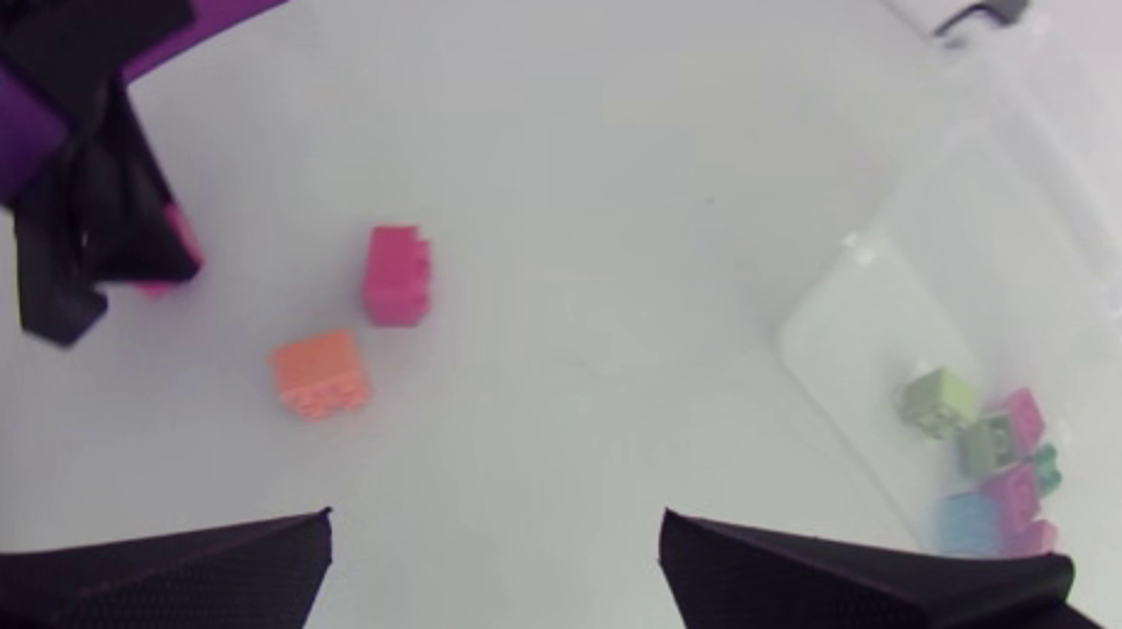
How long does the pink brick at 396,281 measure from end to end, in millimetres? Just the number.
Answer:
40
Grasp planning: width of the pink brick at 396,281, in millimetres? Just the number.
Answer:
26
